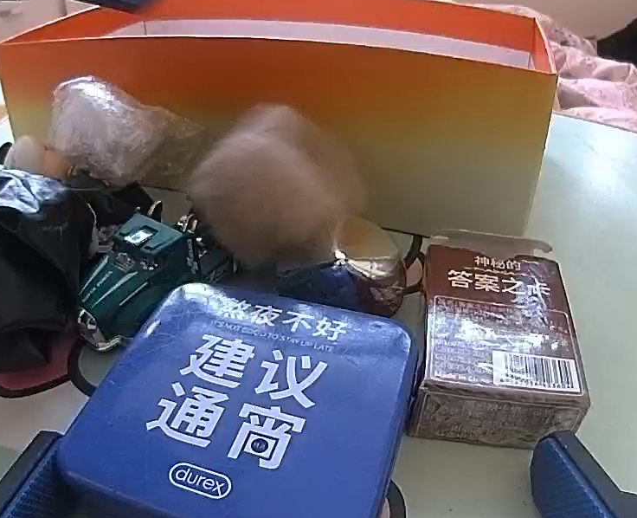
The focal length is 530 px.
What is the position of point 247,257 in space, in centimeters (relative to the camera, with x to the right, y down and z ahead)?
(-2.1, 0.0, 15.6)

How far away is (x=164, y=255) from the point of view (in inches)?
5.80

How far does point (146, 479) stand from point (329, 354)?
4.8 centimetres

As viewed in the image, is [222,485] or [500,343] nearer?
[222,485]

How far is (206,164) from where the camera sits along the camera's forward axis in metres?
0.154

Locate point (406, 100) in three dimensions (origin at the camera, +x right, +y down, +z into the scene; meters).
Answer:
(0.029, -0.052, 0.167)

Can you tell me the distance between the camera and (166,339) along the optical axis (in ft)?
0.394

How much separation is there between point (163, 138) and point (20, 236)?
72 mm

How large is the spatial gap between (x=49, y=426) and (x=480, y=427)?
111 millimetres

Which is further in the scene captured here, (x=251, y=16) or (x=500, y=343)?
(x=251, y=16)

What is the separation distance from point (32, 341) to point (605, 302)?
183 mm

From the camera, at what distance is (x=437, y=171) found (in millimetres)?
179

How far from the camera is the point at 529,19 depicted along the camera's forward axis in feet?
0.790

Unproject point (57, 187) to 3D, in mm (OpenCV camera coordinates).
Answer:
(-80, -23, 149)

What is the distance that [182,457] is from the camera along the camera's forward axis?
9.5cm

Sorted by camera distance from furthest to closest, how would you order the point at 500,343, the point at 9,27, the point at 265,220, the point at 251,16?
the point at 9,27 → the point at 251,16 → the point at 265,220 → the point at 500,343

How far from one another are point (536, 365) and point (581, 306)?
63 millimetres

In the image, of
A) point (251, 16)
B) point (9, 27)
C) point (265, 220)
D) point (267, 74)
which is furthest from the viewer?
point (9, 27)

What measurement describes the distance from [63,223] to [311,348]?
80 millimetres

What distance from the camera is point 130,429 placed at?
10.0 centimetres

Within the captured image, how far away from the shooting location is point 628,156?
27.6 centimetres

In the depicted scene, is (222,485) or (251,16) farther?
(251,16)

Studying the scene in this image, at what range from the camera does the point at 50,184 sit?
0.149 m
